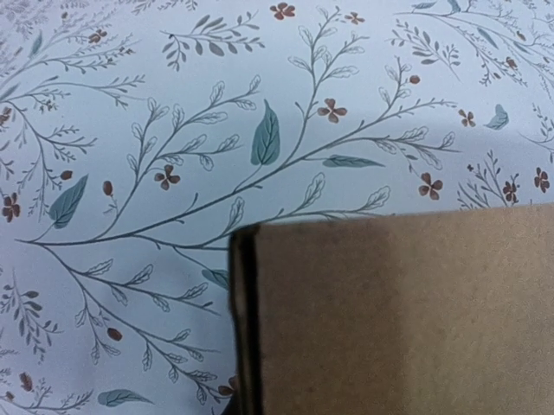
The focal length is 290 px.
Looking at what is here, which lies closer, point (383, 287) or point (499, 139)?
point (383, 287)

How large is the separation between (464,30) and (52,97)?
0.291 m

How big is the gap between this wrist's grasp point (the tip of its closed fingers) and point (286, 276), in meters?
0.032

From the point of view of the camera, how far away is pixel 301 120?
0.460 ft

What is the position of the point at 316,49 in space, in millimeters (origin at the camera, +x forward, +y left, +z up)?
(151, -24, 87)

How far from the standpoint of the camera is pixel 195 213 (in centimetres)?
13.0

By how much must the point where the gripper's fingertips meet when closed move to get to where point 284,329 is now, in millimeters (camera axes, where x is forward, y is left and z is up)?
(15, -4, 3)

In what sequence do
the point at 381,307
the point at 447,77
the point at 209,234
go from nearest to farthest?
the point at 381,307, the point at 209,234, the point at 447,77

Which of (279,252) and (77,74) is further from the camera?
(77,74)

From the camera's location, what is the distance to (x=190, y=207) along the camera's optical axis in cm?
13.0

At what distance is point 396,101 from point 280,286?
113 mm

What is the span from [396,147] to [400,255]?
56 mm

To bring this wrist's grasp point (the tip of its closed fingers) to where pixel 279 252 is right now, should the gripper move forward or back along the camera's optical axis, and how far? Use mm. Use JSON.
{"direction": "forward", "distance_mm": 25}

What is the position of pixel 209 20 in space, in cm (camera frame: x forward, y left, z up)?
(15.7, 4.0, 11.4)

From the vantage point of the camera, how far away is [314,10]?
15.9 cm

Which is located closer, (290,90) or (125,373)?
(125,373)

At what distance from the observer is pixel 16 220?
12.8 cm

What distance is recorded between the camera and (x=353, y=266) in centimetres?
11.3

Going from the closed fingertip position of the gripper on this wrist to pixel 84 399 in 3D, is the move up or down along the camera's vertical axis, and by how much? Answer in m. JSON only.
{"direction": "down", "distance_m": 0.049}

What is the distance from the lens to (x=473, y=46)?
0.157m

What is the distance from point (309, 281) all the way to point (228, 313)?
0.038 m

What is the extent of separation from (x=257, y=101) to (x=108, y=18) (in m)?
0.139

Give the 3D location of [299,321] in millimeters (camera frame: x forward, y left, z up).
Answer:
(108, -10, -46)

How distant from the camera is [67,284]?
121 mm

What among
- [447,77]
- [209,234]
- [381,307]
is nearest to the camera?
[381,307]

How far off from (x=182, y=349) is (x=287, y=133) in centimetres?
11.2

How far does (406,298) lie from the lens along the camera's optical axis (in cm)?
10.8
